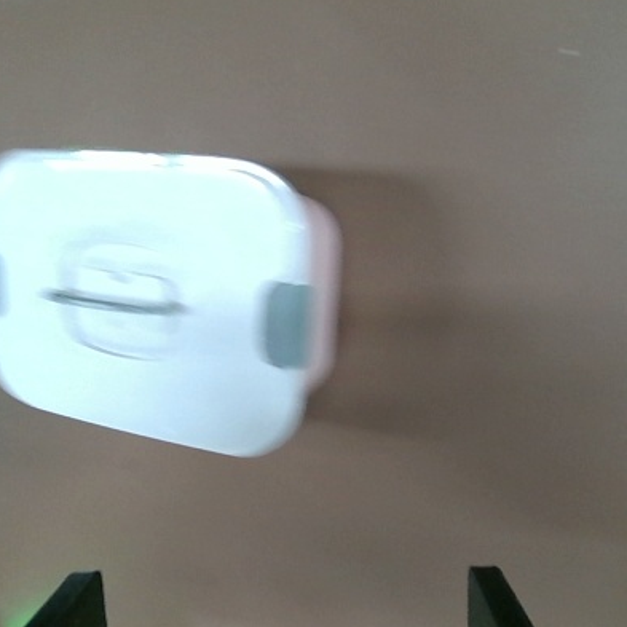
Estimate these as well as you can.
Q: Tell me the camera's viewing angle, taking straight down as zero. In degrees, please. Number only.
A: 25
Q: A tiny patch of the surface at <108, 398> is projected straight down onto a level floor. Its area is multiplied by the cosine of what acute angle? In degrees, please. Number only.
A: 2
